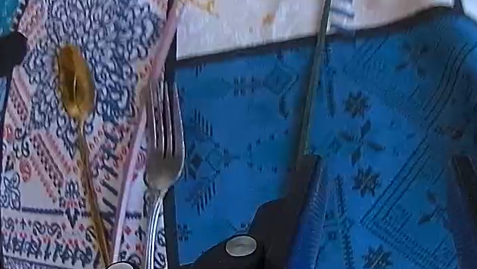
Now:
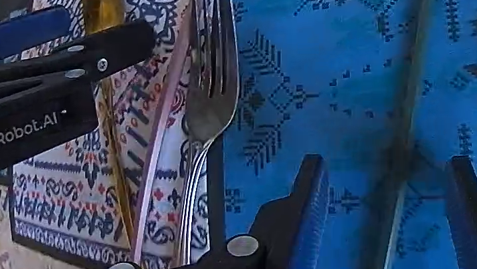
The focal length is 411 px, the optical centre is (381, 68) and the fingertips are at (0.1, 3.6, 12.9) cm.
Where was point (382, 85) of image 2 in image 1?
[282, 149]
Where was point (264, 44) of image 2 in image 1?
[201, 119]
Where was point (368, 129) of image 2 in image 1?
[273, 180]
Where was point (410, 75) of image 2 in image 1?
[301, 142]
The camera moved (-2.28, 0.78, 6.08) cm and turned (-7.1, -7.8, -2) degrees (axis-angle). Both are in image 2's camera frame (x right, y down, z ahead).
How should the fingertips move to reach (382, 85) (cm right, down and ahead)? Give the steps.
Same point in image 1: (282, 149)
Lens distortion: too large to triangulate
Depth ≈ 14.2 cm
Right of the camera = (x − centre x) × depth ÷ focal length = (382 − 381) × 14.2 ÷ 411 = 0.0 cm
Down from the camera = (y − centre y) × depth ÷ focal length = (85 − 68) × 14.2 ÷ 411 = 0.6 cm
From the fingertips = (right, down, depth) − fingertips = (0.0, 0.6, 14.2) − (0.1, 3.6, 12.9) = (-0.1, -3.0, 1.3) cm
Between the fingers? no
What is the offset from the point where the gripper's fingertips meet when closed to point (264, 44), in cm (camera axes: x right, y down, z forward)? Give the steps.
Same point in image 1: (201, 119)
Lens distortion: too large to triangulate
Depth ≈ 15.4 cm
Right of the camera = (x − centre x) × depth ÷ focal length = (264 − 381) × 15.4 ÷ 411 = -4.4 cm
Down from the camera = (y − centre y) × depth ÷ focal length = (44 − 68) × 15.4 ÷ 411 = -0.9 cm
From the fingertips = (right, down, depth) − fingertips = (-4.4, -0.9, 15.4) − (0.1, 3.6, 12.9) = (-4.5, -4.5, 2.5) cm
Between the fingers? no
